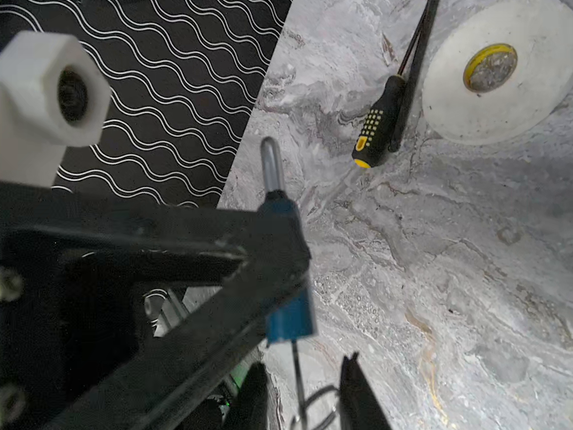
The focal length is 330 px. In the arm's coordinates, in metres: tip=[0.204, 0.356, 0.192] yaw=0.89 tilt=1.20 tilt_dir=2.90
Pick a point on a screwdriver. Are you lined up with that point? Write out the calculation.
Screwdriver: at (384, 124)
Going straight down, the gripper lands at: (300, 380)
Error right in the picture ≈ -0.049 m (measured parallel to the ground, though from here the point appears right of the landing spot)
Error up in the picture ≈ 0.214 m
Picture right, in the arm's axes = (cos(yaw), sin(yaw)) = (cos(0.89), sin(0.89)) = (0.629, 0.777)
Picture up, in the arm's axes = (-sin(yaw), cos(yaw)) = (-0.777, 0.629)
Move = error right × picture right + error up × picture up = -0.049 × (0.629, 0.777) + 0.214 × (-0.777, 0.629) = (-0.197, 0.097) m
Goal = tip + move = (0.204, 0.356) + (-0.197, 0.097) = (0.007, 0.453) m
Length of the move = √((-0.197)² + 0.097²) = 0.220 m
Lined up (within 0.02 m)? 0.220 ≥ 0.02, so no
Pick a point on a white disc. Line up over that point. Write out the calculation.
White disc: at (530, 22)
Going straight down, the gripper lands at: (300, 380)
Error right in the picture ≈ 0.083 m
Error up in the picture ≈ 0.229 m
Picture right, in the arm's axes = (cos(yaw), sin(yaw)) = (cos(0.89), sin(0.89)) = (0.629, 0.777)
Picture up, in the arm's axes = (-sin(yaw), cos(yaw)) = (-0.777, 0.629)
Move = error right × picture right + error up × picture up = 0.083 × (0.629, 0.777) + 0.229 × (-0.777, 0.629) = (-0.126, 0.209) m
Goal = tip + move = (0.204, 0.356) + (-0.126, 0.209) = (0.078, 0.565) m
Length of the move = √((-0.126)² + 0.209²) = 0.244 m
Lined up to begin with (within 0.02 m)? 0.244 ≥ 0.02, so no
